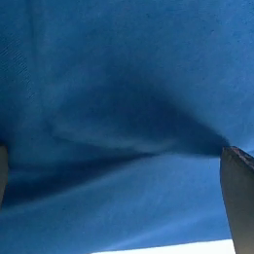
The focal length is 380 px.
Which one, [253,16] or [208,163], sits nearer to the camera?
[253,16]

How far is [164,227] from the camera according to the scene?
190 millimetres

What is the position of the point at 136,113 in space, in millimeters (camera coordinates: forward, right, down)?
(146, 4, -5)

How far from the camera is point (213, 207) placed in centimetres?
19.4

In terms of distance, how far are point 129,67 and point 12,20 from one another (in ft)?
0.140

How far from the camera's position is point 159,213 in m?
0.180

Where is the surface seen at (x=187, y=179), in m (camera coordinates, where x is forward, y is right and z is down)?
(0.174, 0.027, 0.024)

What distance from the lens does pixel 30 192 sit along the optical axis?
0.509ft

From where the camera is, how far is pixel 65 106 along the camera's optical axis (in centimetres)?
13.7

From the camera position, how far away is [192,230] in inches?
8.04

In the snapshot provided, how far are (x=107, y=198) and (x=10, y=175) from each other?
0.041 metres

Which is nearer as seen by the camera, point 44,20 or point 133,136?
point 44,20

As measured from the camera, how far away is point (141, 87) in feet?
0.462

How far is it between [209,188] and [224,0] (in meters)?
0.090

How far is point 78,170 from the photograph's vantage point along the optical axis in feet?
0.512

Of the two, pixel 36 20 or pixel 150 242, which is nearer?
pixel 36 20

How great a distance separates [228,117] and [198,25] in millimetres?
42

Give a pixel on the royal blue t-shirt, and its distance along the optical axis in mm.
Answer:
[143, 20], 127 mm
